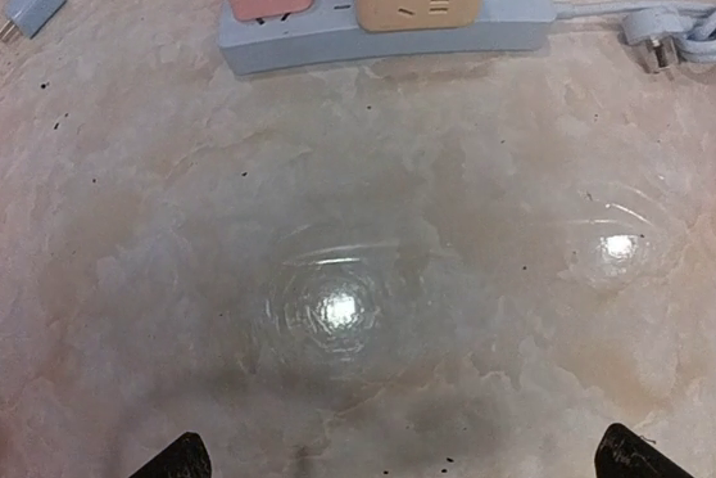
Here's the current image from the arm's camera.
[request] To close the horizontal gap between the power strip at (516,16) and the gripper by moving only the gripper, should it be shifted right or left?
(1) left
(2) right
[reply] (2) right
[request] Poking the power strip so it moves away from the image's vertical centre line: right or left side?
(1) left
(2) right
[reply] (1) left
